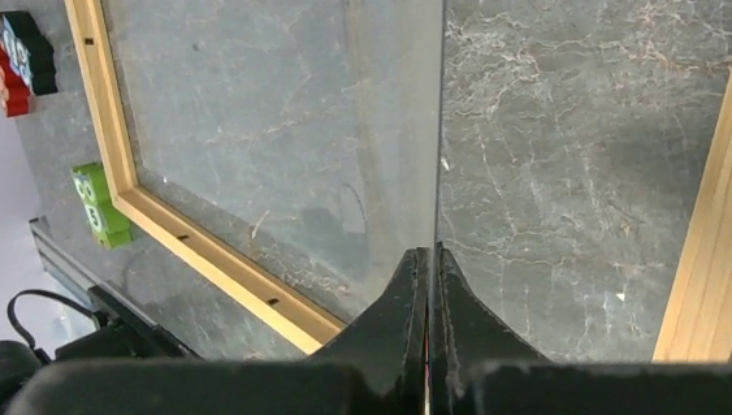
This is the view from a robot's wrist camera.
> the surface at <258, 197> further than 70 cm from cam
no
> Please tell me the depth of the surface at <719, 61> as seen from the camera. Roughly is fine.
13 cm
> Please tell me the depth of the surface at <603, 357> as seen from the camera. Roughly is fine.
19 cm
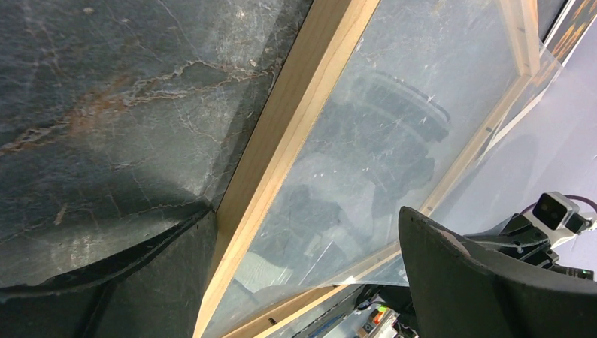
> the surface at <122, 230> further than 20 cm from cam
no
> Please tell me the depth of the surface at <39, 203> as seen from the camera. Roughly is fine.
9 cm
> Please tell me the depth of the surface at <115, 91> as seen from the camera. Roughly is fine.
9 cm
